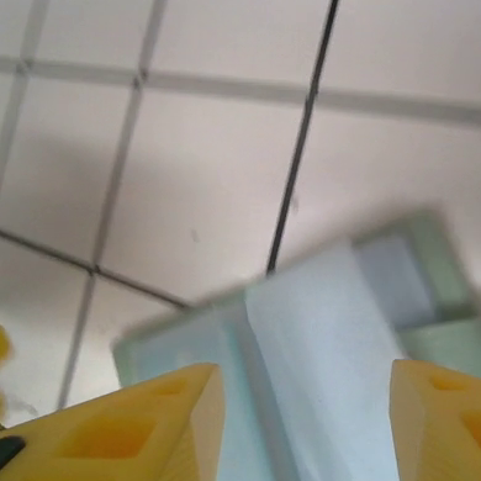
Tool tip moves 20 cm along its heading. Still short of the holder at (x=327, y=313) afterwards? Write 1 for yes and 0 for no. 0
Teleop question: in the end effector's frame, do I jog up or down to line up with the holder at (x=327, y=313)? down
